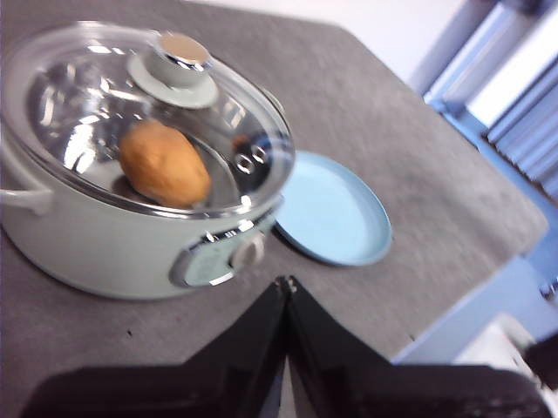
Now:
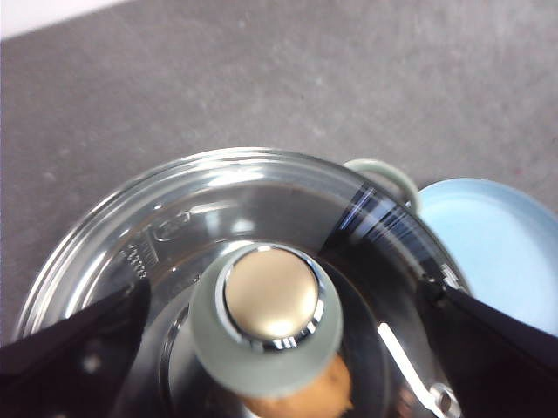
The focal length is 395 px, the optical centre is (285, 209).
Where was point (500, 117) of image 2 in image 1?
[360, 145]
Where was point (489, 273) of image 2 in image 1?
[325, 214]
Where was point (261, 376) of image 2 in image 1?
[161, 93]
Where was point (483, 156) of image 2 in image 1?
[342, 159]
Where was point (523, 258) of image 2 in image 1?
[350, 214]
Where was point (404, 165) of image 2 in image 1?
hidden
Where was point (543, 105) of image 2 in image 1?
[390, 149]
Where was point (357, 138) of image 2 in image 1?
hidden
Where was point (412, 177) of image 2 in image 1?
hidden
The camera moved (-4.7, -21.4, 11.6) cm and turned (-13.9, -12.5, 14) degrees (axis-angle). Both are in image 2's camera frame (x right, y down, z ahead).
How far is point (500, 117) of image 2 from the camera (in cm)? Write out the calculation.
In image 1: (360, 145)
Lens distortion: small
Corrected for the turn = (360, 145) rotated by (13.9, 12.5, -14) degrees = (431, 2)
Disparity in y = 2 - 117 = -115 px
Pixels from centre = 2 - 209 = -207 px
Depth = (focal length * move down - pixels from centre * move ahead) / disparity = (395 * (-21.4) - (-207) * 11.6) / (-115) = (-8453 - (-2401.2)) / (-115) = -6051.8 / (-115) = 52.6 cm
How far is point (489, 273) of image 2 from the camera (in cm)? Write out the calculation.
In image 1: (325, 214)
Lens distortion: small
Corrected for the turn = (325, 214) rotated by (13.9, 12.5, -14) degrees = (405, 93)
Disparity in y = 93 - 273 = -180 px
Pixels from centre = 93 - 209 = -116 px
Depth = (focal length * move down - pixels from centre * move ahead) / disparity = (395 * (-21.4) - (-116) * 11.6) / (-180) = (-8453 - (-1345.6)) / (-180) = -7107.4 / (-180) = 39.5 cm
